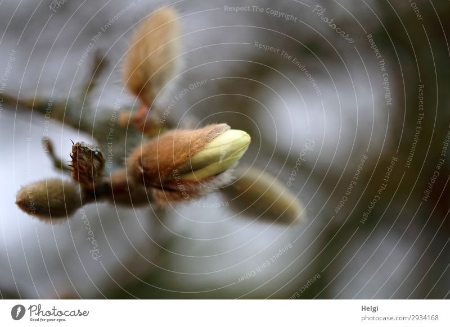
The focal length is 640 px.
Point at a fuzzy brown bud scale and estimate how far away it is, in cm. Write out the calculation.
Pixel: (152, 55)
Edge pixels: (141, 100), (168, 7)
Size in pixels = √((168 - 141)² + (100 - 7)²) = 97 px
Real size ≈ 2.6 cm
Distance from the camera = focal length × real size / size in pixels = 640 × 2.6 / 97 = 17.2 cm
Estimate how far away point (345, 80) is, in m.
0.218
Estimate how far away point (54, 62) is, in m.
0.198
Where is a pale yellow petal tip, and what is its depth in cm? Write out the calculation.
Pixel: (217, 155)
Edge pixels: (181, 178), (248, 135)
Size in pixels = √((248 - 181)² + (178 - 135)²) = 80 px
Real size ≈ 1.8 cm
Distance from the camera = focal length × real size / size in pixels = 640 × 1.8 / 80 = 14.4 cm
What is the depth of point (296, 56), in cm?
21.6
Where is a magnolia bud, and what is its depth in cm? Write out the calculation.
Pixel: (188, 160)
Edge pixels: (131, 176), (248, 142)
Size in pixels = √((248 - 131)² + (176 - 142)²) = 122 px
Real size ≈ 2.8 cm
Distance from the camera = focal length × real size / size in pixels = 640 × 2.8 / 122 = 14.7 cm
